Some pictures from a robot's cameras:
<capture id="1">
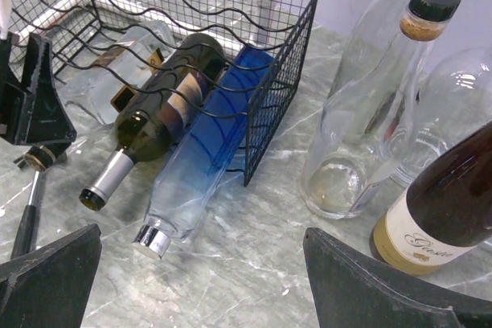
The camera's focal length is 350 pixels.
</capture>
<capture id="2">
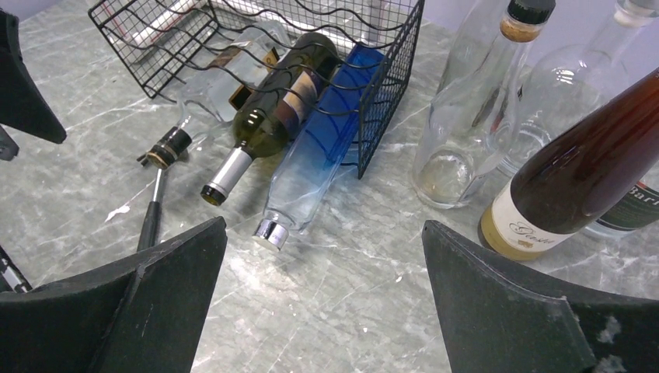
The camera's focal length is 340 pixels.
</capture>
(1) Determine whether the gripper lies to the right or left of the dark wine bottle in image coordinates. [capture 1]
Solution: Left
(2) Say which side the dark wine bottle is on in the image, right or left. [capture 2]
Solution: Right
